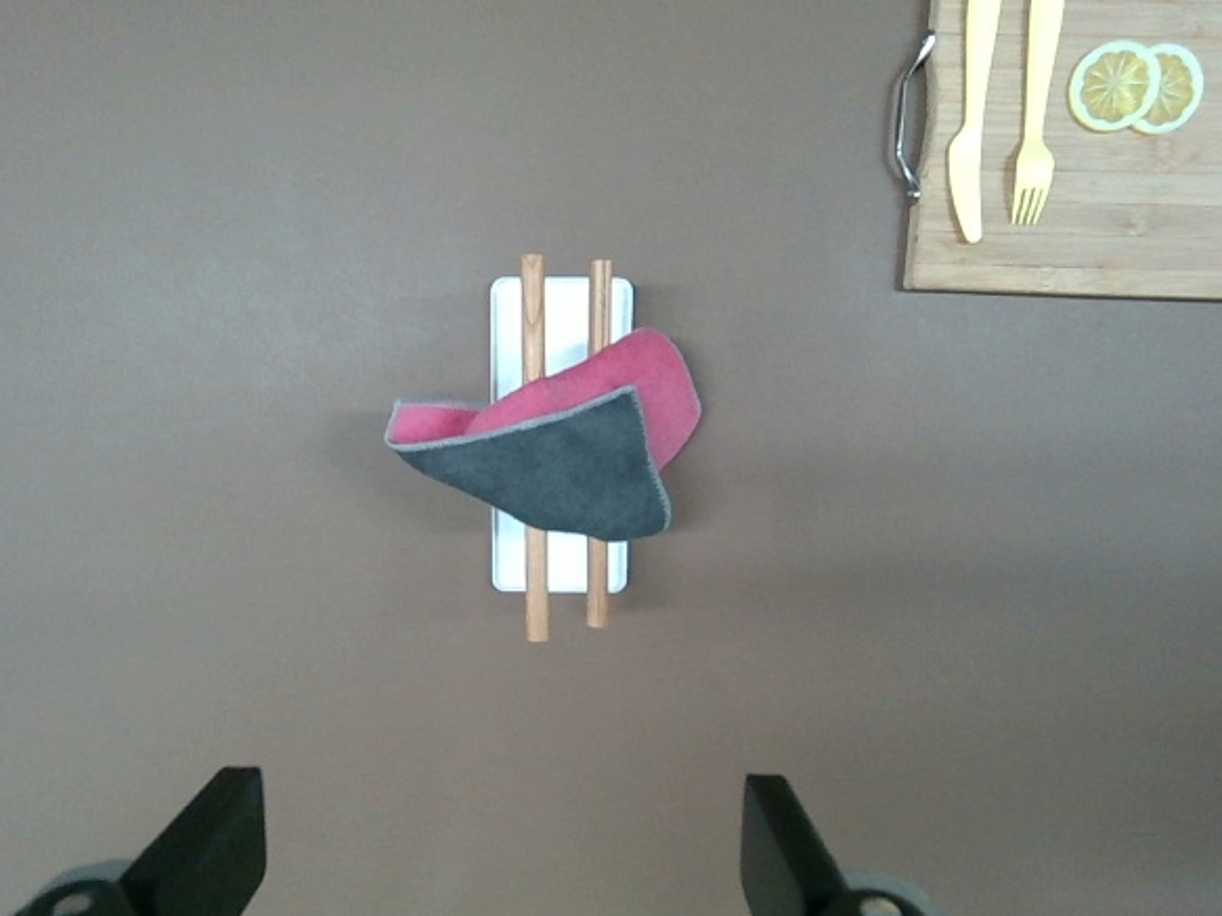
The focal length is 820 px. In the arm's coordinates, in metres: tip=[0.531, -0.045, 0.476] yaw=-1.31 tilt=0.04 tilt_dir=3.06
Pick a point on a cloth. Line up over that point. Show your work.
Cloth: pixel (552, 464)
Where the gripper would land: (554, 513)
Error right in the image ~ 0.002 m
Error up in the image ~ 0.047 m
Image right, in the arm's axes = (cos(yaw), sin(yaw)) = (cos(-1.31), sin(-1.31)) = (0.258, -0.966)
Image up, in the arm's axes = (-sin(yaw), cos(yaw)) = (0.966, 0.258)
Move = error right * image right + error up * image up = 0.002 * (0.258, -0.966) + 0.047 * (0.966, 0.258) = (0.046, 0.010) m
New position = tip + move = (0.531, -0.045) + (0.046, 0.010) = (0.577, -0.035) m
Distance to move = sqrt(0.046**2 + 0.010**2) = 0.047 m
Lined up already (within 0.02 m)? 0.047 >= 0.02, so no
